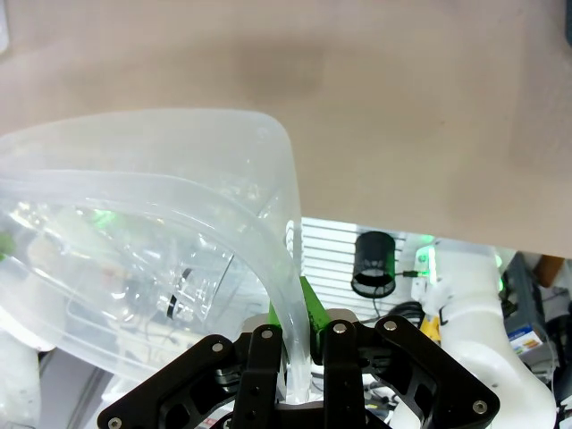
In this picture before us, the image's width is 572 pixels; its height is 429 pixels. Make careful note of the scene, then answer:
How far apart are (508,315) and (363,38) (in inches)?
61.35

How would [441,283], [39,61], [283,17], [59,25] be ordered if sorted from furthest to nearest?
[441,283] → [39,61] → [59,25] → [283,17]

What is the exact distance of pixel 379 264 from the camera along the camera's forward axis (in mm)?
553

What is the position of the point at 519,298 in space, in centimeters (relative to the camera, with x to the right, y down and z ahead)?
(113.4, 37.8, 126.2)

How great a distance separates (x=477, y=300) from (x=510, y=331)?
1.144 metres

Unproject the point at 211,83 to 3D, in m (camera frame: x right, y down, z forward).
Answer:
(-0.081, -0.148, 0.322)

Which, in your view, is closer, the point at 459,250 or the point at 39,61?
the point at 39,61

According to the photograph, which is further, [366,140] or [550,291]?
[550,291]

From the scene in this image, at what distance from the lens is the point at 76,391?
79.18 inches

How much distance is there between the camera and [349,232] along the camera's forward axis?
0.622m

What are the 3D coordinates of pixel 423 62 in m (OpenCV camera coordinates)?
(0.128, -0.149, 0.261)

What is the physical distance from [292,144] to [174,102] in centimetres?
14.7

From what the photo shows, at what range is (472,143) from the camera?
0.300 m

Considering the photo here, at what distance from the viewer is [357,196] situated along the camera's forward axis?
1.248 ft

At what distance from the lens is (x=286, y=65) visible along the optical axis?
11.62 inches

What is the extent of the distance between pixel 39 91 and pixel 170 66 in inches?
10.03

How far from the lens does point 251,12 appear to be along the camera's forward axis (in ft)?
0.866

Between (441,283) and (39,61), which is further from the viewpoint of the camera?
(441,283)

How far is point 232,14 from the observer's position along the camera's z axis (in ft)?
0.878

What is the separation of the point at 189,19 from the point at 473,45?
0.915ft

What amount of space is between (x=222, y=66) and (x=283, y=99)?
0.074 meters

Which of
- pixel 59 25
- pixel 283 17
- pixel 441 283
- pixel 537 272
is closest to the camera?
pixel 283 17

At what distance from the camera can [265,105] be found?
0.328 metres
